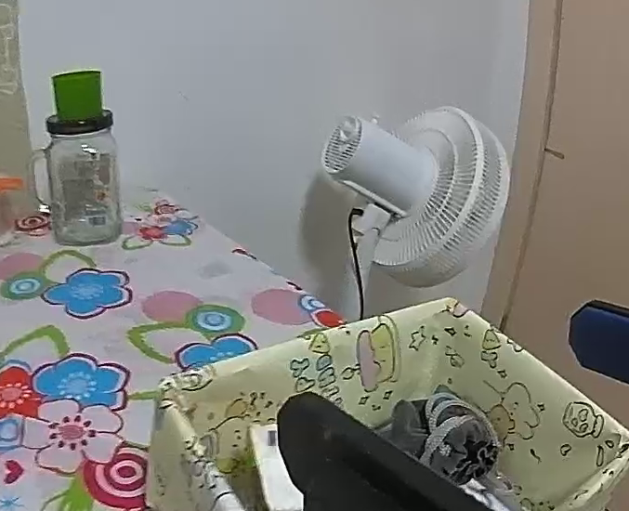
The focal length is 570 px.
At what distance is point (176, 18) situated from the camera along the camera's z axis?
2.323ft

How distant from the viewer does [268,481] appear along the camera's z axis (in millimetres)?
227

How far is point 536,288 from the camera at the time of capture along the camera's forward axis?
1.31 metres

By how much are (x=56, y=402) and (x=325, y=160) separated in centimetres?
58.7

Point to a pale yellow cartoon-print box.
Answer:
(214, 460)

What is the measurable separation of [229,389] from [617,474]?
19.5cm

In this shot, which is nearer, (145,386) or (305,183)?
(145,386)

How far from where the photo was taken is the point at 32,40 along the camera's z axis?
1.952 feet

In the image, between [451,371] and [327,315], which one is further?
[327,315]

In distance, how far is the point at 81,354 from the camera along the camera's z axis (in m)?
0.41

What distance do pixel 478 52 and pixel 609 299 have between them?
57.9 cm

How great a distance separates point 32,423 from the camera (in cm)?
33.8

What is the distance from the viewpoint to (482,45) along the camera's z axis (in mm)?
1134

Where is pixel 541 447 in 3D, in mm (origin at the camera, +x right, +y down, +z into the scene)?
(131, 99, 290)

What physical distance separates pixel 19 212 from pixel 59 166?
13.6cm

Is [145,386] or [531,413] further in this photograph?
[145,386]

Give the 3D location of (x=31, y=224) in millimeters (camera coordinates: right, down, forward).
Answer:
(-339, -45, 635)

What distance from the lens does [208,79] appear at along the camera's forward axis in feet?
2.54
